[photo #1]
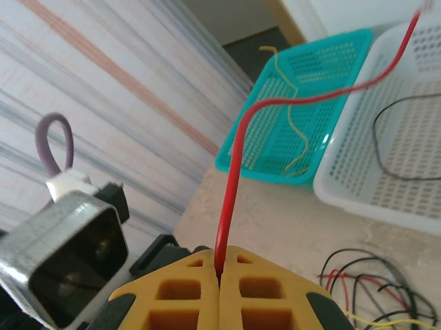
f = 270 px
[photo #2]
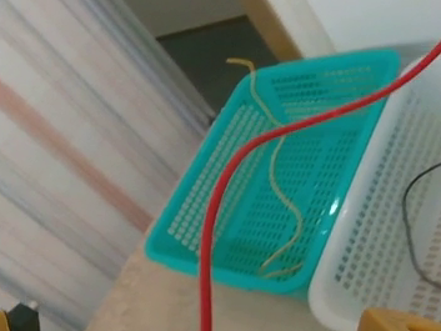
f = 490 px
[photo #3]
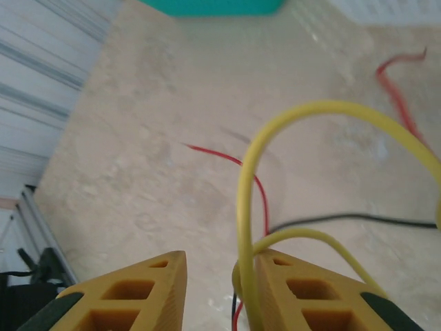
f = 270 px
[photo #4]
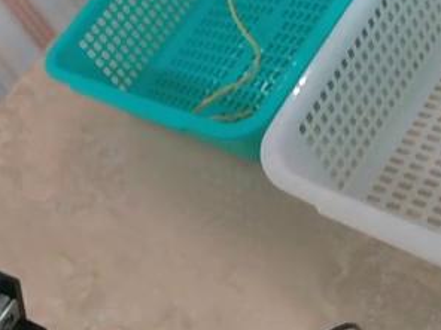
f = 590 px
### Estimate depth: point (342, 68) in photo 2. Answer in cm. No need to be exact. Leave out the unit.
69

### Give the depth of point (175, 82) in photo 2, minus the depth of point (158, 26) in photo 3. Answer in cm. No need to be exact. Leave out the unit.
53

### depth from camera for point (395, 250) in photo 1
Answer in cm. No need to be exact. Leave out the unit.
39

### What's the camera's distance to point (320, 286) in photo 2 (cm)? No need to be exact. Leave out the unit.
47

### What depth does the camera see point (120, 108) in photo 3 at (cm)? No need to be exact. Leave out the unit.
43

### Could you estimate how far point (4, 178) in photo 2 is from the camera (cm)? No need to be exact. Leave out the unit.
75

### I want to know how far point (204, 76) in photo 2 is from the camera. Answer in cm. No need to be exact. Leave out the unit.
295

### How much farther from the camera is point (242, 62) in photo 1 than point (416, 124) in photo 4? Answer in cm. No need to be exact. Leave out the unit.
242

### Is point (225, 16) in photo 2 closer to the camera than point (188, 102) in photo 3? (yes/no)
no

